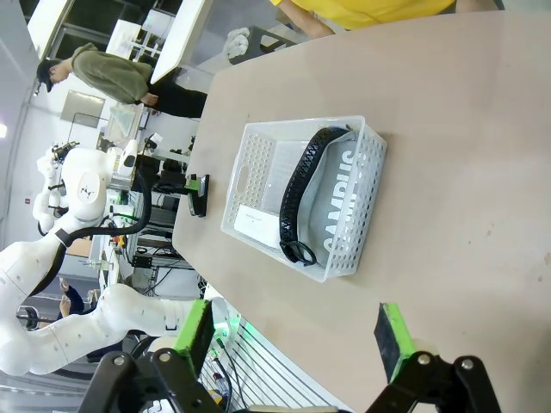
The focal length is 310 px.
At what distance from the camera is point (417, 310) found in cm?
34.0

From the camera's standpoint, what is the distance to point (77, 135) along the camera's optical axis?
191.53 inches

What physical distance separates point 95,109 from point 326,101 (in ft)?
19.40

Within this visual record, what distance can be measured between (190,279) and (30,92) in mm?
5017

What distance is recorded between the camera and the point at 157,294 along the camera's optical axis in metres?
2.36

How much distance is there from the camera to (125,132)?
2.00 m

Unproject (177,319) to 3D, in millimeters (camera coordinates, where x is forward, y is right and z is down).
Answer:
(809, -276, 296)

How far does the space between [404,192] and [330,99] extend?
0.750 feet

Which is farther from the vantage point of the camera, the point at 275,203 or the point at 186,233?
the point at 186,233

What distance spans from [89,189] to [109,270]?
1936 millimetres

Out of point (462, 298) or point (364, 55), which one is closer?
point (462, 298)

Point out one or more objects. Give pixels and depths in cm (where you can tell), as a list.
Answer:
- pouch (337,199)
- basket (373,185): 40.7 cm

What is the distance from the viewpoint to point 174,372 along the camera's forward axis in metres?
0.09

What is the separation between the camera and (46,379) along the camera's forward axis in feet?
7.49

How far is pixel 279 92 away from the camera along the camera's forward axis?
2.096 feet

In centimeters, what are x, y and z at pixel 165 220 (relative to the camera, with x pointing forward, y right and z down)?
(230.1, -85.5, 5.1)

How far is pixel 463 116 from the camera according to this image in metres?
0.32

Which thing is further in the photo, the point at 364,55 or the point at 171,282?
the point at 171,282
